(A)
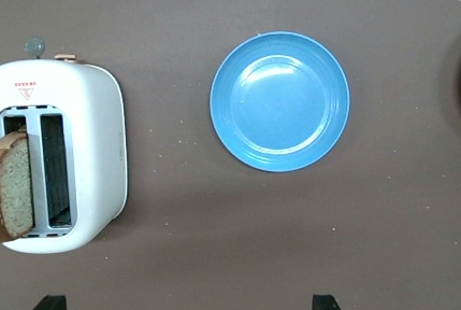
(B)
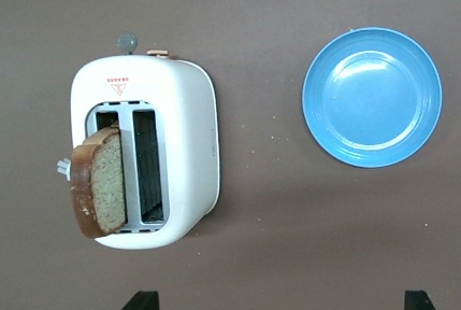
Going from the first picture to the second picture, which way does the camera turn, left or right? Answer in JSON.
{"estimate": "left"}
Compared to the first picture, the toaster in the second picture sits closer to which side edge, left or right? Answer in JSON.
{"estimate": "right"}
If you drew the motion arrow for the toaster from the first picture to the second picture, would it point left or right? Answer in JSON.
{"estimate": "right"}
